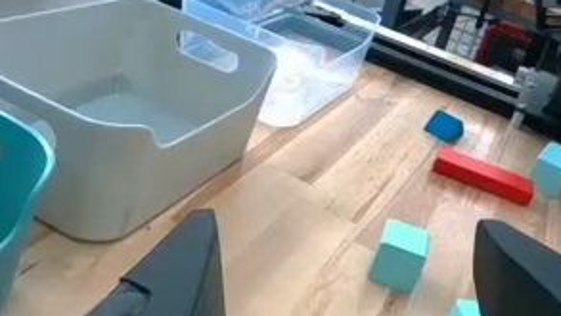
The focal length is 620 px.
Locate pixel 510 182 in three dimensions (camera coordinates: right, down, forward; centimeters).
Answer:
(20.0, 2.2, 52.3)

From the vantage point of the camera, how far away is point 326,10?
74.1 cm

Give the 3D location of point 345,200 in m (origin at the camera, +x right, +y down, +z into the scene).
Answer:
(0.049, 0.031, 0.461)

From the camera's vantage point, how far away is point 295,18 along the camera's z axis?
73.1 cm

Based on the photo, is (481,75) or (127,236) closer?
(127,236)

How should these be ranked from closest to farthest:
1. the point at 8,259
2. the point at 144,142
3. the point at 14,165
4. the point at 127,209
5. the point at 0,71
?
the point at 8,259 → the point at 14,165 → the point at 144,142 → the point at 127,209 → the point at 0,71

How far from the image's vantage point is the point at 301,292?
1.182 feet

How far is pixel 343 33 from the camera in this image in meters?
0.71

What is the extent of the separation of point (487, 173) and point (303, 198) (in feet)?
0.59

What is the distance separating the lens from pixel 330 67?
596 millimetres

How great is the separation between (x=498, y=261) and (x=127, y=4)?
0.45 metres

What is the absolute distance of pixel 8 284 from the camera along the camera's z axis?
29.1cm

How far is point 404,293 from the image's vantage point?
379 mm

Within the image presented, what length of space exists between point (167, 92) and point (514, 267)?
449 millimetres

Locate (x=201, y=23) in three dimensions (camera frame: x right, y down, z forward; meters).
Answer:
(-0.060, -0.104, 0.487)

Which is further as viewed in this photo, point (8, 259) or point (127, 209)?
point (127, 209)

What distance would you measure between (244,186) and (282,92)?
0.12m

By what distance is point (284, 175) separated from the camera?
0.47 m

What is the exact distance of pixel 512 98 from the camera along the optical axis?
2.368 feet

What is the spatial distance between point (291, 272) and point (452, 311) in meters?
0.10

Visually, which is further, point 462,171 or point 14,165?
point 462,171

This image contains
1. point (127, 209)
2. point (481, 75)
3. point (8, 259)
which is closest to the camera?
point (8, 259)

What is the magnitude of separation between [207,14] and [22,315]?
310mm
